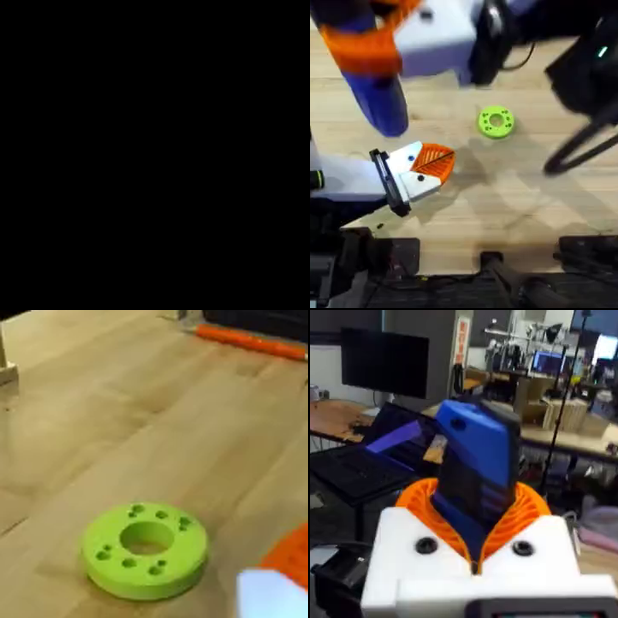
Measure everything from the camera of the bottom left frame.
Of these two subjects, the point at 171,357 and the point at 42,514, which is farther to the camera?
the point at 171,357

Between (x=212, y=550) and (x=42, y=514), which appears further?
(x=42, y=514)

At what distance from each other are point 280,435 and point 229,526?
0.536ft

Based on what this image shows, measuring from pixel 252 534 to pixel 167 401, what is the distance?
240 millimetres

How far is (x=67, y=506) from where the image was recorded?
468 millimetres

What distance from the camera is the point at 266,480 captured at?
0.50 metres

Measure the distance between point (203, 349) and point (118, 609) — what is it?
47.0 centimetres

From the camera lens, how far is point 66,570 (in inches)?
15.92

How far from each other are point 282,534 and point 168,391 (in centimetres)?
26.9

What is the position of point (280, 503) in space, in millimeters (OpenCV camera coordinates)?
(108, 34, 472)

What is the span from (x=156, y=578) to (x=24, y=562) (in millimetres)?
101

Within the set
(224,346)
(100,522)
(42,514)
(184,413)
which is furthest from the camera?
(224,346)

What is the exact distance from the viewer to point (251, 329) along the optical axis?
82.1cm

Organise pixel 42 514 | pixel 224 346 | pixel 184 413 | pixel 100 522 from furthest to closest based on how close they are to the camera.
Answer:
pixel 224 346 > pixel 184 413 > pixel 42 514 > pixel 100 522

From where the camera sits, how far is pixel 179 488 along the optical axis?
491 mm

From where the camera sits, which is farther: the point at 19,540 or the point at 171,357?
the point at 171,357

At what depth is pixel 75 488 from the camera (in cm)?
49.0

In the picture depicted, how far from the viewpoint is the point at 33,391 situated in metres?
0.65

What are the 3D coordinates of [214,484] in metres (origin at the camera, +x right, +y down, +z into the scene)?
(0.053, 0.019, 0.496)

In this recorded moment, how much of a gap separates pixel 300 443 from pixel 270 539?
160 mm

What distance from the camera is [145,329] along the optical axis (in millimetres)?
818

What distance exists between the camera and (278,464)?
0.52 meters

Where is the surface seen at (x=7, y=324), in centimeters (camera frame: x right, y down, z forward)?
(-19.9, -19.0, 81.8)
